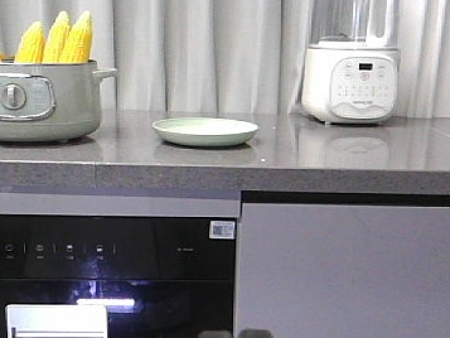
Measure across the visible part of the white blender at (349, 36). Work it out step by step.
Real size: about 21.2 cm
Endpoints: (309, 34), (396, 40)
Size in pixels = sqrt((396 - 309)^2 + (40 - 34)^2) = 87 px
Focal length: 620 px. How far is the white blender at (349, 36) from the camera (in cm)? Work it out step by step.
Depth = focal length * real size / size in pixels = 620 * 21.2 / 87 = 151.1 cm
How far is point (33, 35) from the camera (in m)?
1.172
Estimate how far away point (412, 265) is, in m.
1.045
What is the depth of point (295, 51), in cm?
154.1
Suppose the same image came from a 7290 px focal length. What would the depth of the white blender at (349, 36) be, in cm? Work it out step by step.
Depth = focal length * real size / size in pixels = 7290 * 21.2 / 87 = 1776.4 cm
